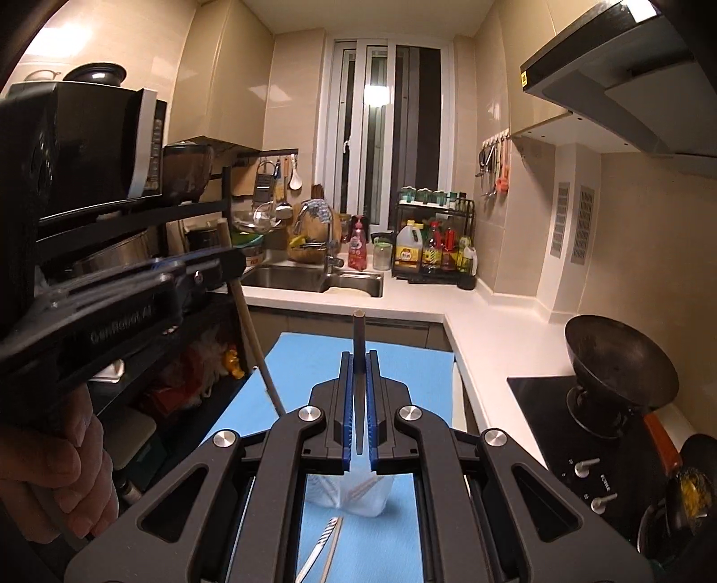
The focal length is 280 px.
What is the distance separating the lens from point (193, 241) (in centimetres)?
98.5

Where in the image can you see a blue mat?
(403, 372)

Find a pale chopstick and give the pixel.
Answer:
[332,551]

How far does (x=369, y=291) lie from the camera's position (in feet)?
4.03

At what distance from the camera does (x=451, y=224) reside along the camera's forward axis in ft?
4.43

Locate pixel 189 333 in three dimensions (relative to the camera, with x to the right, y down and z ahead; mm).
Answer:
(-522, 124, 732)

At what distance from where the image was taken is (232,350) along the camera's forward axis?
109.7cm

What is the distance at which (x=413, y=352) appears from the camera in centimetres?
77.4

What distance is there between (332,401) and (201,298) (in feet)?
3.25

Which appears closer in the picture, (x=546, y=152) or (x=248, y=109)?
(x=546, y=152)

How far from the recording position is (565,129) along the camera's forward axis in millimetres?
559

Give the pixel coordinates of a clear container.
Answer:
(358, 498)

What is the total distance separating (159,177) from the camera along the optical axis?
0.52 meters

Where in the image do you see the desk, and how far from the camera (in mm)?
(425, 374), 689 mm

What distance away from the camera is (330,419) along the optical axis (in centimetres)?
8.0

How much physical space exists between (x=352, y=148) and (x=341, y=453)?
1.64m

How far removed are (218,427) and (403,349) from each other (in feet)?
1.78

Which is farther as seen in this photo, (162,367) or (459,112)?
(459,112)

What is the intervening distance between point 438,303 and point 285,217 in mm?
920

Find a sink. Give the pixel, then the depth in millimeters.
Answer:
(313, 278), 1378 millimeters

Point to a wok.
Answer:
[620,354]

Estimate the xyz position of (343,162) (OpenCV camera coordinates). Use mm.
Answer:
(-86, -768, 1480)

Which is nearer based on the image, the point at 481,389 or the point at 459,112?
the point at 481,389
